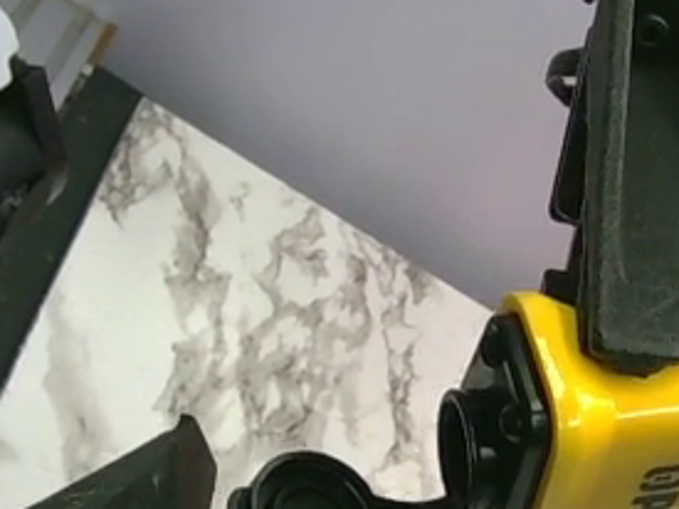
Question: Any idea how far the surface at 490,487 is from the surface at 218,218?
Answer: 20.8 inches

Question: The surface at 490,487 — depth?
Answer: Looks like 5.3 inches.

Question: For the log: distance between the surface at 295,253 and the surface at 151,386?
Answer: It's about 6.5 inches.

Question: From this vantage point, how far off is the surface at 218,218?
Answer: Approximately 25.6 inches.

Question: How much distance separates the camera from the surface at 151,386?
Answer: Roughly 21.3 inches from the viewpoint.

